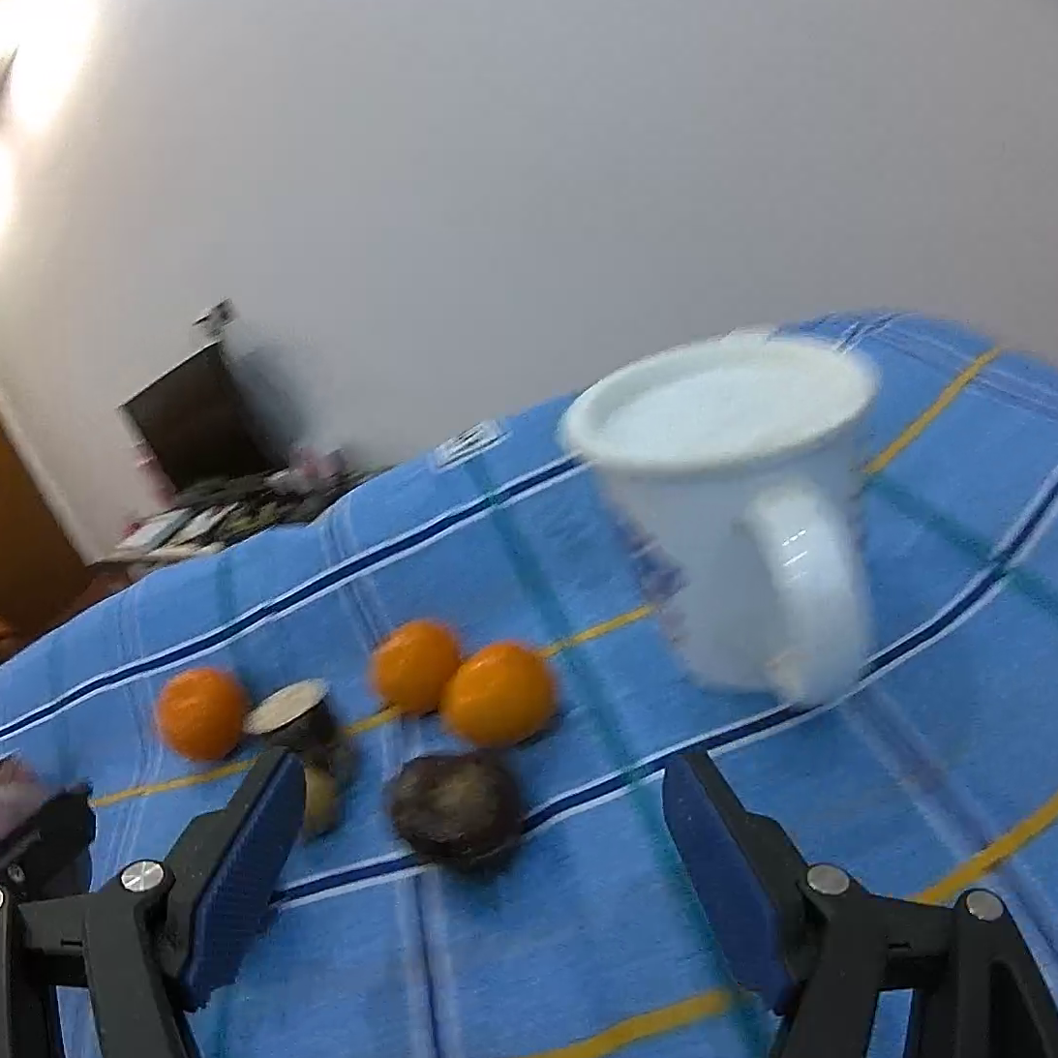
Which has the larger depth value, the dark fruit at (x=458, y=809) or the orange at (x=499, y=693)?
The orange.

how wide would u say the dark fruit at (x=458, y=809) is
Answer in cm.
4.2 centimetres.

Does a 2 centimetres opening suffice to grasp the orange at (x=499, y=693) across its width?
Nope.

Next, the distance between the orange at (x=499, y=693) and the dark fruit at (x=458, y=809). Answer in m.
0.047 metres.

